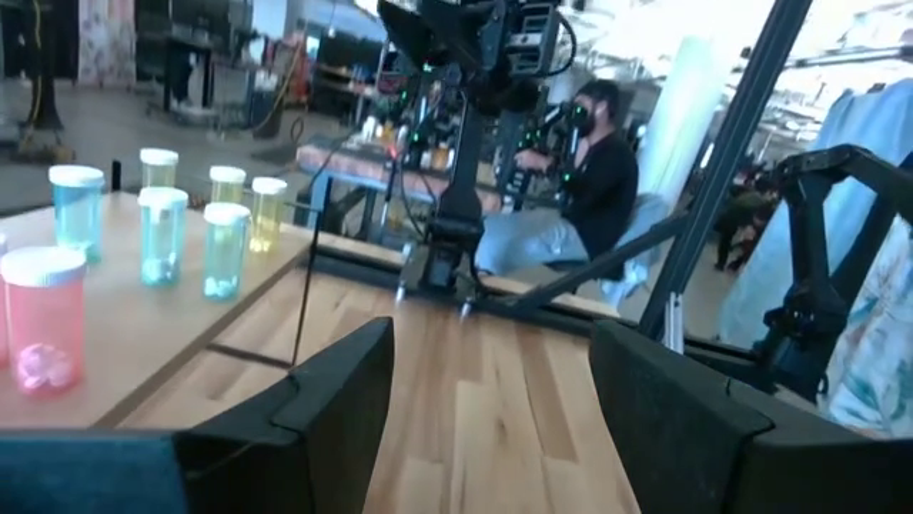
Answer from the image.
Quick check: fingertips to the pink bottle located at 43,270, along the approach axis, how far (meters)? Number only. 0.07
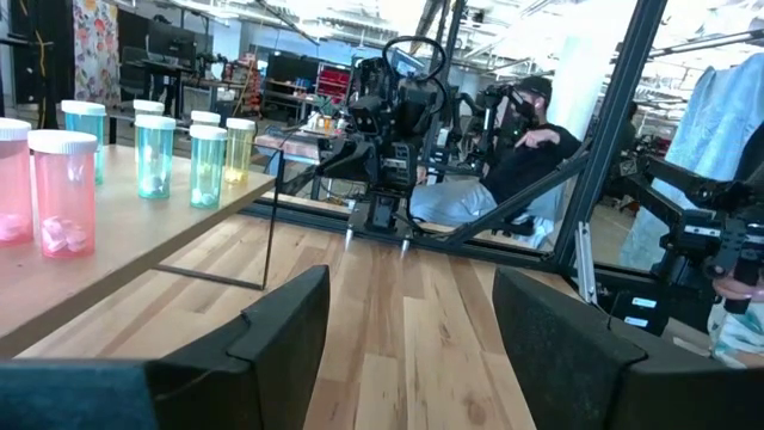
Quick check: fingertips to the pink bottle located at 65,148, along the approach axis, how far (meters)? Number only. 0.08
